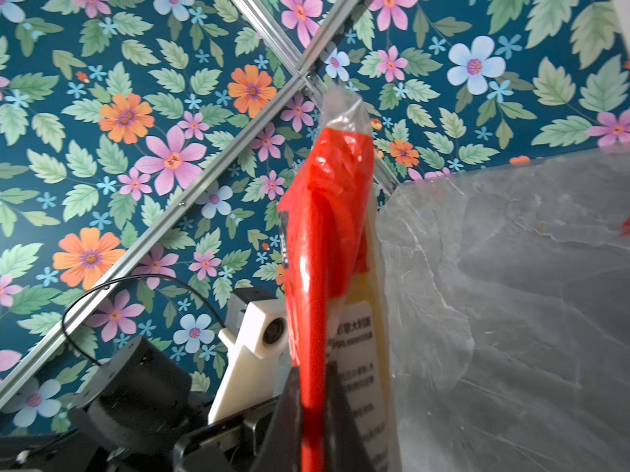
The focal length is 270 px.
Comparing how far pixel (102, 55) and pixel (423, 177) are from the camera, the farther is pixel (423, 177).
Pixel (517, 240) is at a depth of 38.1 cm.
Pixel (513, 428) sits 25.9 cm from the camera.
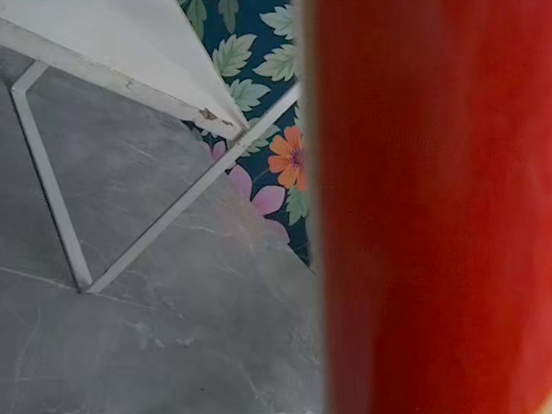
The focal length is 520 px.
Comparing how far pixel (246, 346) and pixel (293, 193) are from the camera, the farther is pixel (293, 193).
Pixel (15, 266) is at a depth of 40.4 cm.
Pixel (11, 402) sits 34.2 cm from the camera.
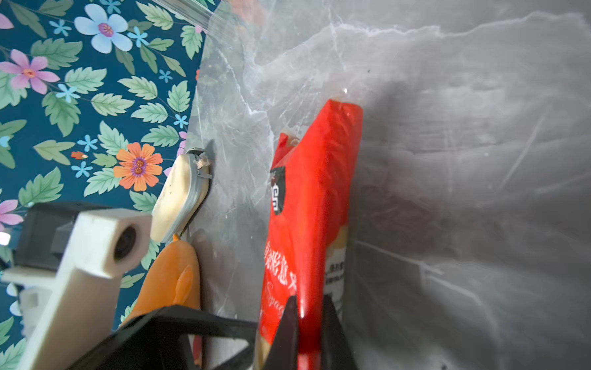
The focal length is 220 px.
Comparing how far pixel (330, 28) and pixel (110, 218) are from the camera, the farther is pixel (330, 28).
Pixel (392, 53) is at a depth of 12.9 cm.
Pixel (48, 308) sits 11.2 cm from the camera.
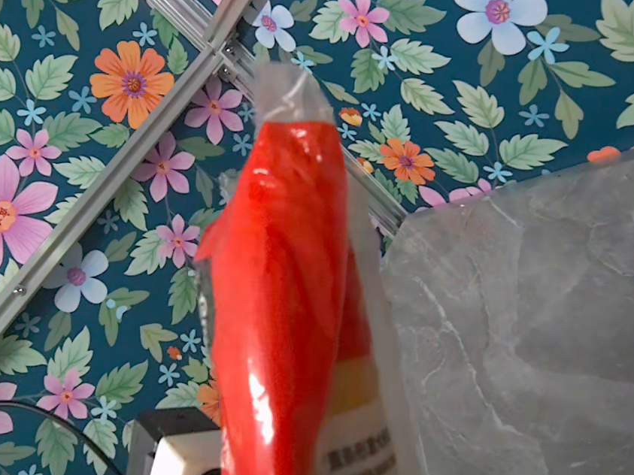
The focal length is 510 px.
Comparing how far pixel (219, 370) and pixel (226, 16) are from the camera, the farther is pixel (226, 16).
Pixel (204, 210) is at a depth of 74.6 cm.
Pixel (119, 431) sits 64.7 cm from the camera.
